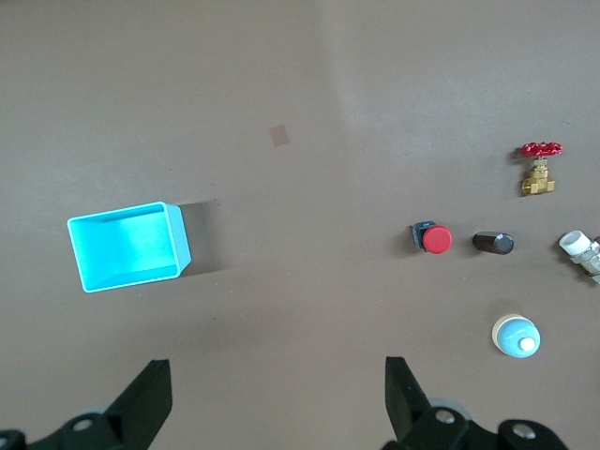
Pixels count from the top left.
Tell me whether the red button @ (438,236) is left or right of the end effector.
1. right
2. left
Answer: 1
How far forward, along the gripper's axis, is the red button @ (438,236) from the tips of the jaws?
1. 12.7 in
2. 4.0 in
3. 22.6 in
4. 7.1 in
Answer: 1
